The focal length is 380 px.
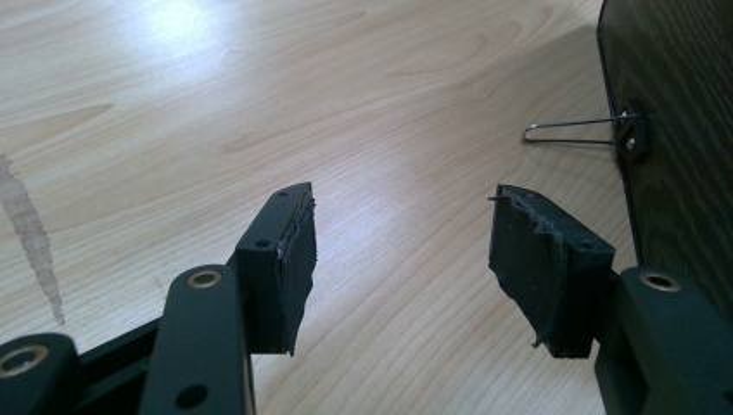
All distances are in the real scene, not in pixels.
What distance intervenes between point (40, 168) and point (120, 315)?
8.2 cm

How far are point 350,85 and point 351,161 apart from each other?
0.186 ft

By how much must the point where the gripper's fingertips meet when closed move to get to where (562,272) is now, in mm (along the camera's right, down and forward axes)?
(28, 6, -39)

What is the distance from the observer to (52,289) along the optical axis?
0.487 ft

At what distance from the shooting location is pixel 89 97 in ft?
0.629

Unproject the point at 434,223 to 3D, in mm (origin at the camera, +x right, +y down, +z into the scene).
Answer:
(37, 9, 199)

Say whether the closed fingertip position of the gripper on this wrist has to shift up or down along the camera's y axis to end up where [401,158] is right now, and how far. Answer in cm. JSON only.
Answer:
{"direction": "up", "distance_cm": 3.4}

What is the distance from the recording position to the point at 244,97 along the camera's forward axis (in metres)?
0.212

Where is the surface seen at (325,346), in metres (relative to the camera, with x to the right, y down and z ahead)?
(-0.017, 0.060, 0.160)

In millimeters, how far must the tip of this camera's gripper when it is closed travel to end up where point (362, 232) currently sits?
77

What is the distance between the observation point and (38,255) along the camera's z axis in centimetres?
15.3

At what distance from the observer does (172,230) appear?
0.169m

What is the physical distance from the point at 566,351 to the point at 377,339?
0.329 ft

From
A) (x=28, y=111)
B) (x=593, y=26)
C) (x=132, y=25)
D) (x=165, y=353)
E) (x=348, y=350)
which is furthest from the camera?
(x=593, y=26)

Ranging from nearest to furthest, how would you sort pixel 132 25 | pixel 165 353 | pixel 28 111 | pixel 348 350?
pixel 165 353 → pixel 348 350 → pixel 28 111 → pixel 132 25

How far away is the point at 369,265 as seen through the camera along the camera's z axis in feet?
0.594

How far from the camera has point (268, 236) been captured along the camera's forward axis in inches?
3.08

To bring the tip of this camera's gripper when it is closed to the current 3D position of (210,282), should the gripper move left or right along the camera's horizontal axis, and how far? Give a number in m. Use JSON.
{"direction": "left", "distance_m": 0.040}

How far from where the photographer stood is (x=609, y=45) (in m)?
0.294

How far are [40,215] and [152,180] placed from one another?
0.046 m

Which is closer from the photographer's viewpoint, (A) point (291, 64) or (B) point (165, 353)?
(B) point (165, 353)

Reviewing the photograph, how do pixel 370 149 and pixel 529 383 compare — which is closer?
pixel 529 383

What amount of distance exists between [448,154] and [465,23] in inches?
5.20

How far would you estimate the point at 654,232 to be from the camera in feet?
0.677

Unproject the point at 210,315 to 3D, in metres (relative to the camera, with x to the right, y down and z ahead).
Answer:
(-0.026, 0.018, 0.062)

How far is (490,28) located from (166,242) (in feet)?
0.899

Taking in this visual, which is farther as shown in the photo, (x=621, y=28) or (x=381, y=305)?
(x=621, y=28)
